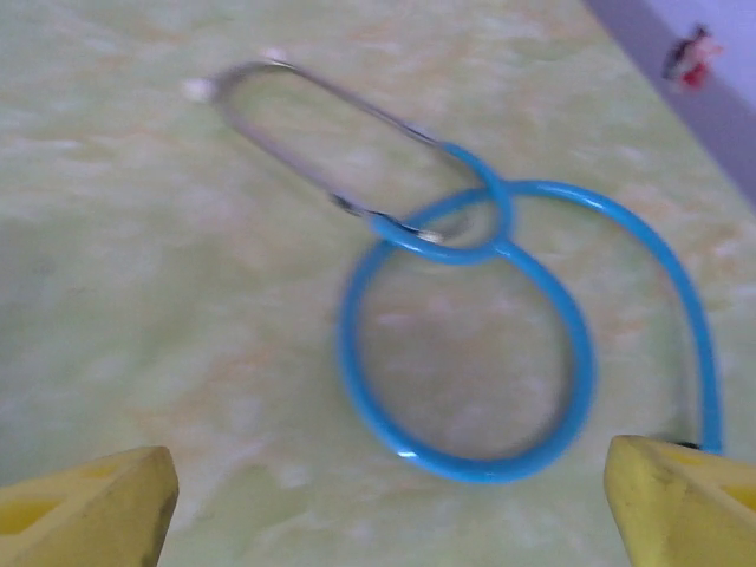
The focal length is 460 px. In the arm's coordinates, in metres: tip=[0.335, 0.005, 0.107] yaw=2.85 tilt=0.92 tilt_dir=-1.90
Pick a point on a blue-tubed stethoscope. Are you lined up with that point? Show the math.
Blue-tubed stethoscope: at (582, 354)
Spot straight below the gripper: (381, 494)
Offset right in the picture: about 0.086 m
Offset up in the picture: about 0.052 m
Picture right, in the arm's axes = (cos(yaw), sin(yaw)) = (cos(2.85), sin(2.85)) = (-0.958, 0.287)
Picture up, in the arm's axes = (-sin(yaw), cos(yaw)) = (-0.287, -0.958)
Move = offset right * picture right + offset up * picture up = 0.086 * (-0.958, 0.287) + 0.052 * (-0.287, -0.958) = (-0.097, -0.025) m
New position = tip + move = (0.335, 0.005) + (-0.097, -0.025) = (0.238, -0.020) m
Distance to move = sqrt((-0.097)^2 + (-0.025)^2) = 0.100 m
Lined up (within 0.02 m)? 0.100 >= 0.02, so no
